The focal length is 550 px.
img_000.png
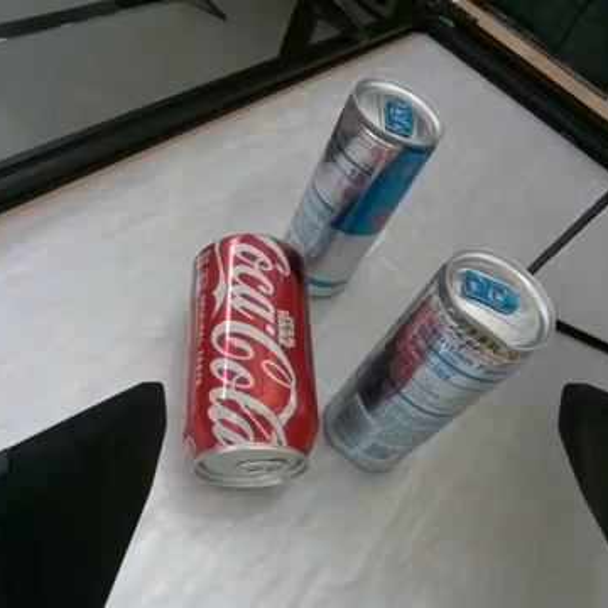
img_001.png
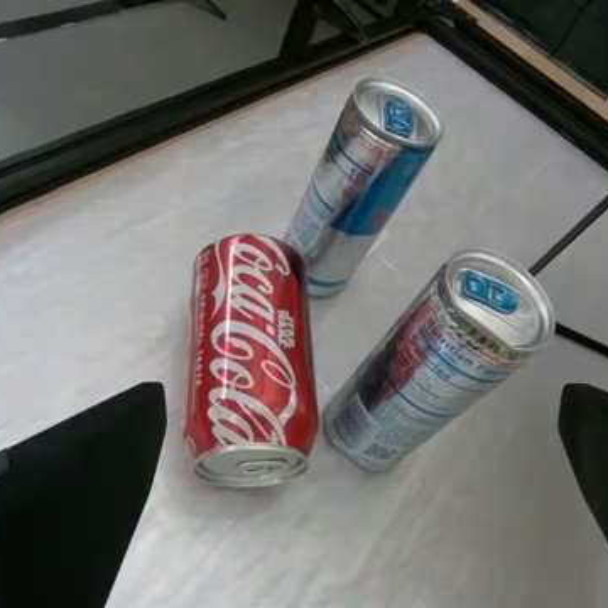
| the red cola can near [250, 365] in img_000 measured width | 5.7cm |
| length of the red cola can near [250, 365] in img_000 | 12.7cm |
